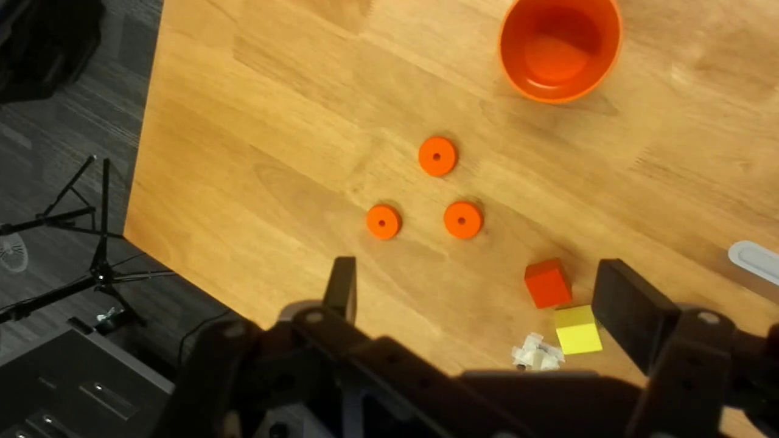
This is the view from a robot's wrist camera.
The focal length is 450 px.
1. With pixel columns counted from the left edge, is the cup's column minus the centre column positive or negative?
positive
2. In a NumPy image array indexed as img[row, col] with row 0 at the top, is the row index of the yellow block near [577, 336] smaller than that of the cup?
no
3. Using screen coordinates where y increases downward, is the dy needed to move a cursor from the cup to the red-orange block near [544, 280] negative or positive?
positive
